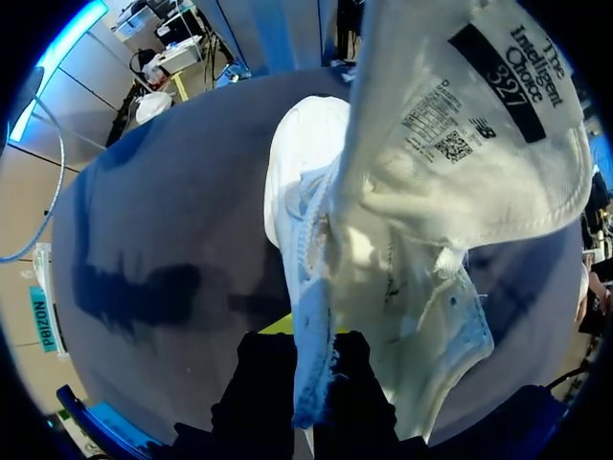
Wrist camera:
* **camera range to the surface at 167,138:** 20.4 centimeters
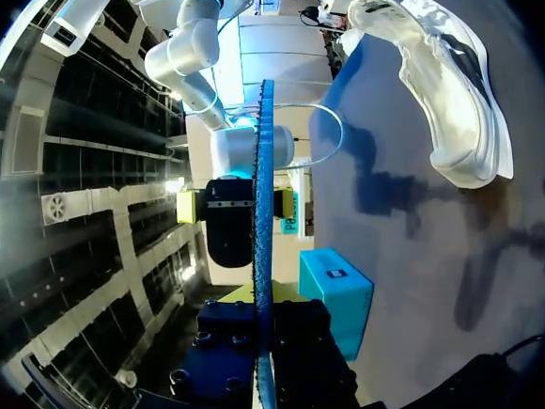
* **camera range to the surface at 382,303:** 38.3 centimeters
